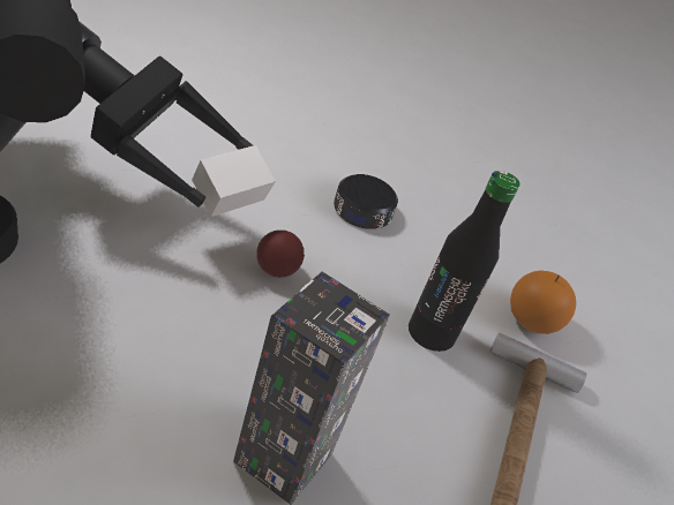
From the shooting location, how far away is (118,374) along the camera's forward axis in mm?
711

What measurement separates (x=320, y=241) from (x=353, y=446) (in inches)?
11.98

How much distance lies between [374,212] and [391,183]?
0.131 metres

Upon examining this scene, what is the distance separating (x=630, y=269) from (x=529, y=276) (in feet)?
0.863

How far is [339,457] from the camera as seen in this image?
699mm

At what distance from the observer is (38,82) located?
637 mm

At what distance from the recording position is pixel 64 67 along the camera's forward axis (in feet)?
2.080

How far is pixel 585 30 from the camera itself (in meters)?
1.769

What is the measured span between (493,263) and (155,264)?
38.3 centimetres

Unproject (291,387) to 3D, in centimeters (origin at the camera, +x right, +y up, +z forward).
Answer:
(-3.6, -10.7, 56.6)

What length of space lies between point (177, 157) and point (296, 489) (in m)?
0.527

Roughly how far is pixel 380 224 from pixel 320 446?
1.360ft

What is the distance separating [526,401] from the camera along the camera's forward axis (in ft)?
2.546

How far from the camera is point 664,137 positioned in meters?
1.417

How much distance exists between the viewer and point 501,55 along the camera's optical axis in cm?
152.3

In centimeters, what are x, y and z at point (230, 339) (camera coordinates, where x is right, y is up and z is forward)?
(-11.5, -9.4, 77.6)

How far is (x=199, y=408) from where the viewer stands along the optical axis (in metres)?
0.703

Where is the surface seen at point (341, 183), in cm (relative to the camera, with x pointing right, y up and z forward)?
(0.6, 9.4, 97.8)
